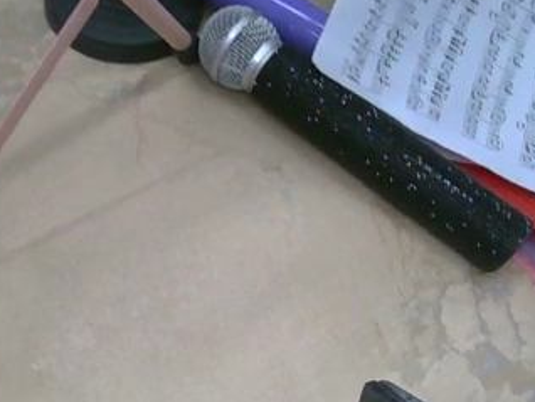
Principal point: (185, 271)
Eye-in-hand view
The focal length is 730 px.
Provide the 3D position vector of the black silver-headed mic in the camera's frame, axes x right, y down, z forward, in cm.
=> (10.5, -7.9, 43.1)
